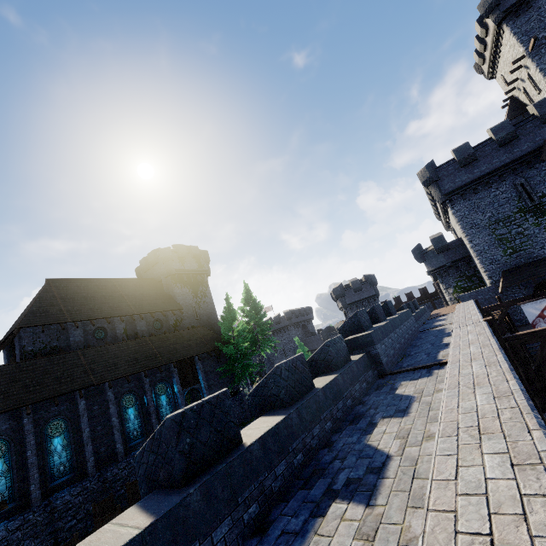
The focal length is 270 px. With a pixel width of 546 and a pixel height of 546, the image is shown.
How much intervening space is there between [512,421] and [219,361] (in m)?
31.5

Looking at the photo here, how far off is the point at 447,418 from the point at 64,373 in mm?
25639

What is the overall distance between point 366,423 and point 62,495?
2177cm

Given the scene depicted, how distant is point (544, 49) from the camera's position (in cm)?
2675

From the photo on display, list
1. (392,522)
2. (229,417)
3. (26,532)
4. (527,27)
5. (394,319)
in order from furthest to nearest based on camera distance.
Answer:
(527,27) → (26,532) → (394,319) → (229,417) → (392,522)

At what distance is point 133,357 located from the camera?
25000 mm

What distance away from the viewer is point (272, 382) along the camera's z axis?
6660mm

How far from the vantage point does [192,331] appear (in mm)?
32125

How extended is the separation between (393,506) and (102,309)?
30.0 meters

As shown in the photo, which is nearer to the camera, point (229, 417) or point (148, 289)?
point (229, 417)

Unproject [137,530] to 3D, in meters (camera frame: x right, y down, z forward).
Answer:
(-1.58, 3.01, 3.19)

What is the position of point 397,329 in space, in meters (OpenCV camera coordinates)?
(6.56, 2.98, 14.34)

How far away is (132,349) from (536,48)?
49.2m

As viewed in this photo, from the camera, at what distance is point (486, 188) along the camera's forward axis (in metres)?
24.8

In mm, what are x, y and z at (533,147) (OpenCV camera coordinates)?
(21689, -10472, 22719)

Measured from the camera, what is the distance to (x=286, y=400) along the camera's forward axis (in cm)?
644

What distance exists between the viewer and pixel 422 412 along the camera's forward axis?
6211mm

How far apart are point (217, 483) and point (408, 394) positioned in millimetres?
5892

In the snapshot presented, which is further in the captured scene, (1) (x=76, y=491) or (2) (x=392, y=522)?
(1) (x=76, y=491)

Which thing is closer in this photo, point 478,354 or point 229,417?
point 229,417

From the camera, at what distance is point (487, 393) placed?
3.65 meters

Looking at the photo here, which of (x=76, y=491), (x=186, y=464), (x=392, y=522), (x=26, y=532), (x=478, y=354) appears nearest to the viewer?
(x=392, y=522)

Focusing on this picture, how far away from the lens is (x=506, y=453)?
7.84 ft
